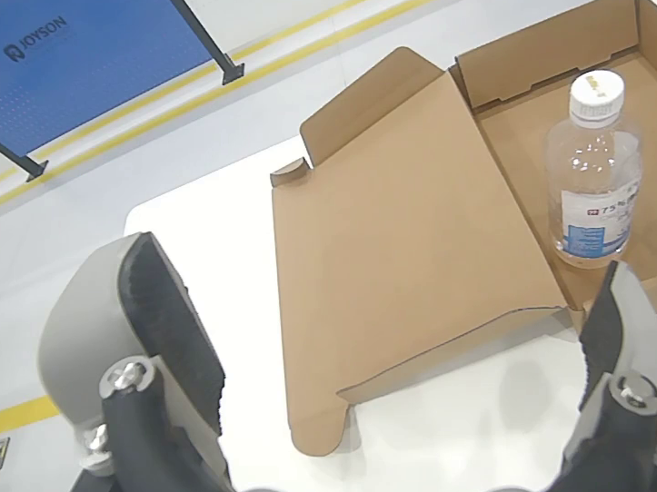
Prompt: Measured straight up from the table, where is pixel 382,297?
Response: approximately 3.1 cm

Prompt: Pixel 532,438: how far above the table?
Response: approximately 0.0 cm

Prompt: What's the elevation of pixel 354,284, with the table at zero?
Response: approximately 2.5 cm

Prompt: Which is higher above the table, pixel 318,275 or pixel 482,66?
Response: pixel 482,66

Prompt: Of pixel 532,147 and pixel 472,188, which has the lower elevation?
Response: pixel 532,147

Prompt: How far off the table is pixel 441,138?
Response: approximately 5.8 cm

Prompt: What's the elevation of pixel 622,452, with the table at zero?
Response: approximately 29.5 cm

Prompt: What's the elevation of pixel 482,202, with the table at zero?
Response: approximately 6.1 cm

